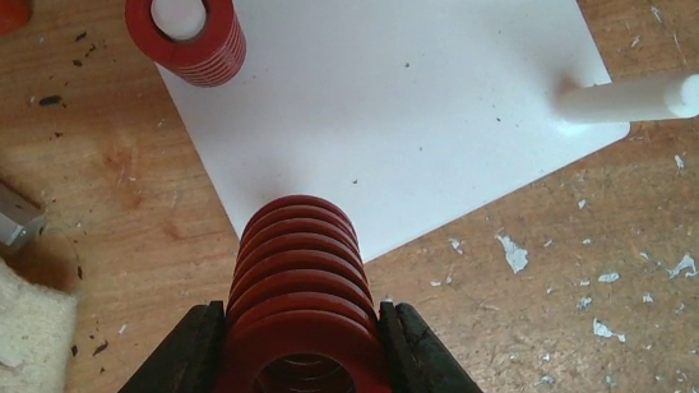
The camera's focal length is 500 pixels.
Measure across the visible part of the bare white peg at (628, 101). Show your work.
Actual size: about 1.3 cm
Opposite edges: (627, 80), (630, 120)
Apparent size = sqrt((630 - 627)^2 + (120 - 80)^2) = 40 px
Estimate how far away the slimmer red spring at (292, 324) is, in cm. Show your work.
Actual size: about 2.6 cm
Opposite edges: (227, 324), (376, 324)
Apparent size = 376 - 227 = 149 px
Distance from the camera = focal length * actual size / apparent size = 500 * 2.6 / 149 = 8.7 cm
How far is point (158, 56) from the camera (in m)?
0.135
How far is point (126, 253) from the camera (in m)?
0.203
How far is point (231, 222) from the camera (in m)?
0.205
